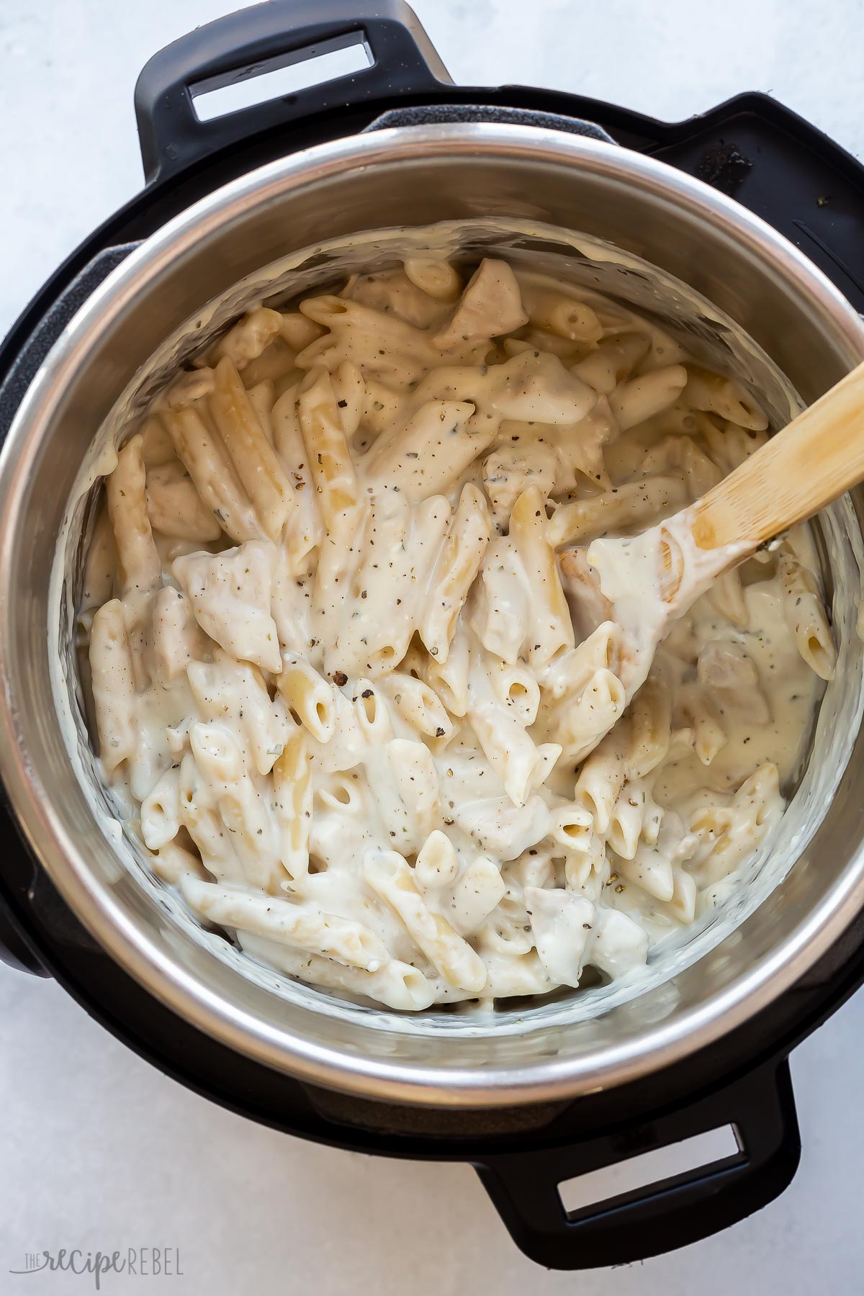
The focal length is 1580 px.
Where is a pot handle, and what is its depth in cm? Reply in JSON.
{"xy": [656, 1200], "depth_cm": 43.5}
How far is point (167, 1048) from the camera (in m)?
0.422
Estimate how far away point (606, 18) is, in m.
0.522
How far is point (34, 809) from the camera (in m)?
0.399
